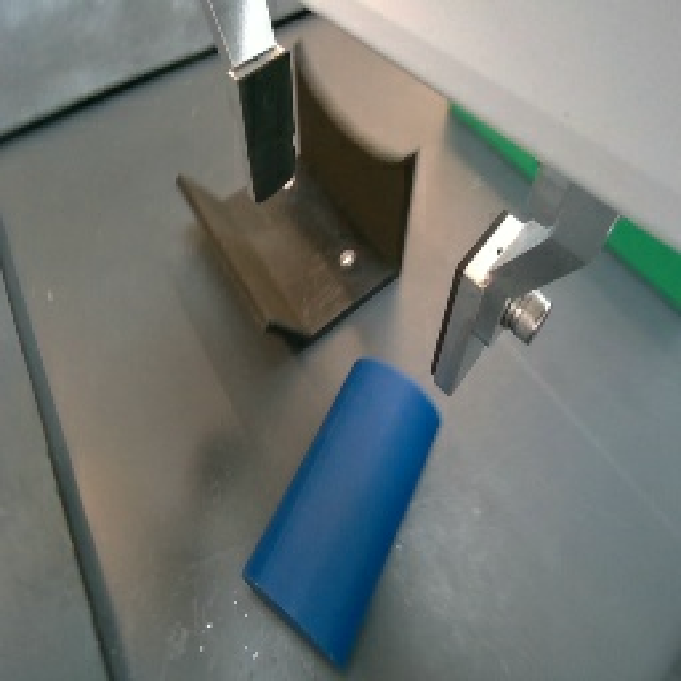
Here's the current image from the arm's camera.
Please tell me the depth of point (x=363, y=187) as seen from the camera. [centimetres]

27.6

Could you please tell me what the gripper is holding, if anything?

The gripper isn't holding anything.

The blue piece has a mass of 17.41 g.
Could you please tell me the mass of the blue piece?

17.41 g

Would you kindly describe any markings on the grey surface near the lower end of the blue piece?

There are small white specks scattered on the surface there.

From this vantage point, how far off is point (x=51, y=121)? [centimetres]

37.3

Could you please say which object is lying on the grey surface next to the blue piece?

A dark brown, angled holder

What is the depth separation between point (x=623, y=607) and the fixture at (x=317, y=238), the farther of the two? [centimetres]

10.1

